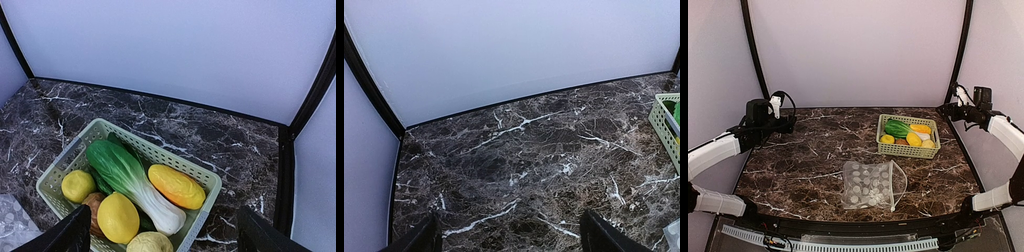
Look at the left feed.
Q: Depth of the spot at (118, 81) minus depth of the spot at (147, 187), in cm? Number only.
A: 28.6
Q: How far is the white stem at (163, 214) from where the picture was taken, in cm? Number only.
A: 26.9
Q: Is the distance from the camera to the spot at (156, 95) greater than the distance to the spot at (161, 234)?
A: Yes.
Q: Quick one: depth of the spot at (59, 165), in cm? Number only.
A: 32.0
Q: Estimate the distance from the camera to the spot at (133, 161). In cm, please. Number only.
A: 32.6
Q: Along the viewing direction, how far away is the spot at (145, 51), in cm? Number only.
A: 46.5
